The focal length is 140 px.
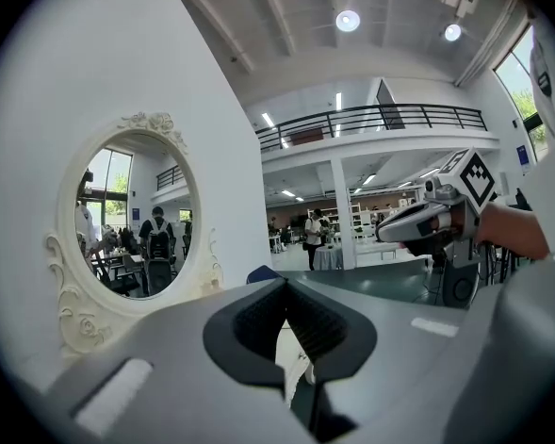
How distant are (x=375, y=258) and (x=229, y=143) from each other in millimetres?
4012

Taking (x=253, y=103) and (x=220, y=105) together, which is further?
(x=253, y=103)

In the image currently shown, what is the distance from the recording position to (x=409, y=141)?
85.05 inches

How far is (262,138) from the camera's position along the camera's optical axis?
3410 millimetres

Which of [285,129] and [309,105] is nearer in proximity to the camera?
[285,129]

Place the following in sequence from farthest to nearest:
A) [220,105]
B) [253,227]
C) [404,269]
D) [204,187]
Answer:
[404,269] > [253,227] > [220,105] > [204,187]

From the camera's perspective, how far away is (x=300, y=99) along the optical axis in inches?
138.58

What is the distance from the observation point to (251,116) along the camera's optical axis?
4153 mm

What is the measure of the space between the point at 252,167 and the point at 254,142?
0.32 meters

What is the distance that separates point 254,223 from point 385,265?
325.6 cm

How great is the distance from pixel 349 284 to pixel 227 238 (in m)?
2.30

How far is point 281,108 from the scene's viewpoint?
152.96 inches

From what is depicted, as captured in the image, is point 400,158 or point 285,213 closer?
point 400,158

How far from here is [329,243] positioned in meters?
3.33

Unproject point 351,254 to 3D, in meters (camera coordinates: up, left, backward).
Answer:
(-0.707, -1.548, -2.740)

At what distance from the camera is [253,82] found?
292.1cm

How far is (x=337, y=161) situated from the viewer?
8.822ft

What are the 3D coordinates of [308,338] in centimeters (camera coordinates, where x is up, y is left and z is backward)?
(-8.1, -2.0, -8.2)

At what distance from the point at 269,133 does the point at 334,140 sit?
170.8cm

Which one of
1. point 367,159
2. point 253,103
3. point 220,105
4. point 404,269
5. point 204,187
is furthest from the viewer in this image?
point 253,103

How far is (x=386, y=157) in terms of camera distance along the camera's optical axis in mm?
2774

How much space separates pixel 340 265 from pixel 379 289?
115.2cm

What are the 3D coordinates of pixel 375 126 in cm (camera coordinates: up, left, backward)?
(231.2, -239.0, -261.3)
